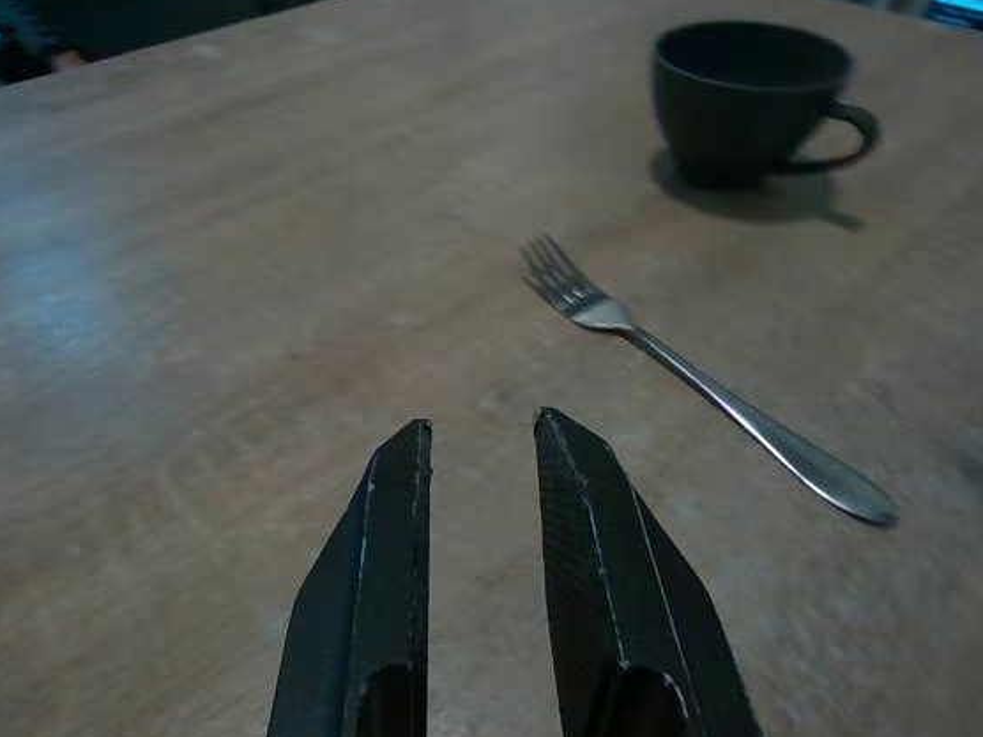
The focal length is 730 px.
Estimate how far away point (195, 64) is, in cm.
56.0
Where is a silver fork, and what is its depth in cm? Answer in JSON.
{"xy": [554, 278], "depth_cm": 34.5}
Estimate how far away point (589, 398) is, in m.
0.286
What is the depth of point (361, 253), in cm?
36.7
